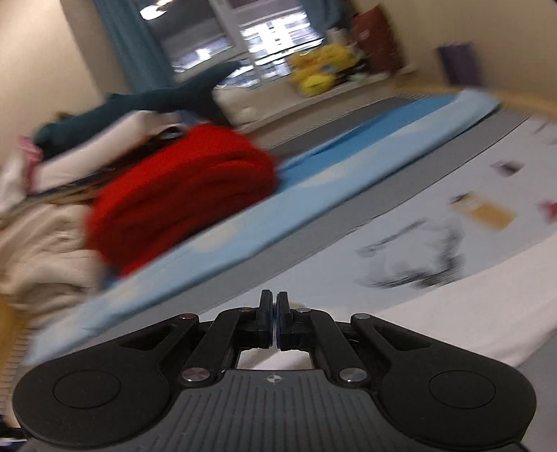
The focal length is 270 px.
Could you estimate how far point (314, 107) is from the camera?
46.43 inches

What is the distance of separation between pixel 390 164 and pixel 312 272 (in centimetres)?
34.5

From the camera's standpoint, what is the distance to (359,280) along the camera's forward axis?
379 mm

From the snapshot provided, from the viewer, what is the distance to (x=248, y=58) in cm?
177.6

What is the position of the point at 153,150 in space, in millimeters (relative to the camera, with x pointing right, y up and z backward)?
(-370, 228, -716)

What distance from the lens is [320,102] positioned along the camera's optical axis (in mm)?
1173

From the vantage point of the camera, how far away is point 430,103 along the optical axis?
861 mm

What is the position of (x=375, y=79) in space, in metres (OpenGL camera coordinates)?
(0.494, 0.752, -1.159)

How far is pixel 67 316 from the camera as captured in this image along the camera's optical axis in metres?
0.643

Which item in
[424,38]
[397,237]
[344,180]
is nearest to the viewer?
[397,237]

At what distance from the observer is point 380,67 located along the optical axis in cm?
115.1

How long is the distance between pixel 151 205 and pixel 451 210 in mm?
694

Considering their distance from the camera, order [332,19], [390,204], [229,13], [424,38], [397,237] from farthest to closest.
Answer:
[229,13] → [332,19] → [424,38] → [390,204] → [397,237]

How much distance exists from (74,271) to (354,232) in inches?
30.71

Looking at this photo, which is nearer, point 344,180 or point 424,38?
point 344,180

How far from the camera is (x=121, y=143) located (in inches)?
26.08

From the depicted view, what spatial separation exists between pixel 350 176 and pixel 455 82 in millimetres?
966

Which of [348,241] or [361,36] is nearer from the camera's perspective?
[348,241]

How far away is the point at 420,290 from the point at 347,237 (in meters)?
0.185

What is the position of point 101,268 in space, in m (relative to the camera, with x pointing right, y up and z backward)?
(-0.556, -0.131, -0.700)

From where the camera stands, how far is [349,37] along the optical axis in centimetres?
140.5

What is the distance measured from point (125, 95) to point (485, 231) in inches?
41.39

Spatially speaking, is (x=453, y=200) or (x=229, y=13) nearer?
(x=453, y=200)
